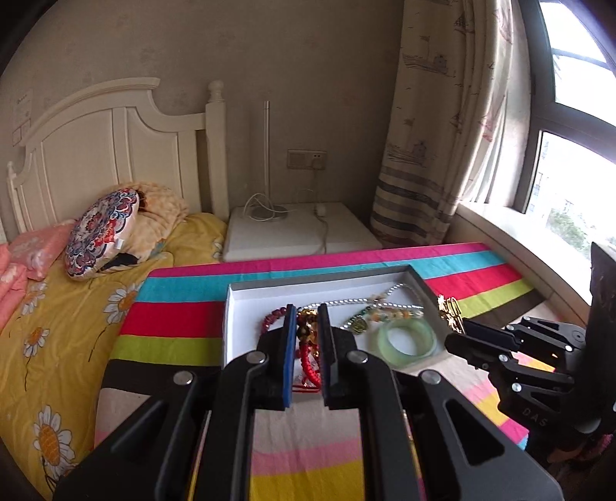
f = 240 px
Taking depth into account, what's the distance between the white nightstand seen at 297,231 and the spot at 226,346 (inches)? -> roughly 24.8 in
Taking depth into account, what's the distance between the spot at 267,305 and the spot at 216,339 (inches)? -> roughly 3.4 in
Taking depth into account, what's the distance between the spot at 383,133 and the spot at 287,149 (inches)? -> roughly 18.2 in
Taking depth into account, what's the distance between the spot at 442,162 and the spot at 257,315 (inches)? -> roughly 29.8 in
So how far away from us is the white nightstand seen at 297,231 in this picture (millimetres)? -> The depth is 836 mm.
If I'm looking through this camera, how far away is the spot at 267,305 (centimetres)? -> Somewhere near 32.5 cm.
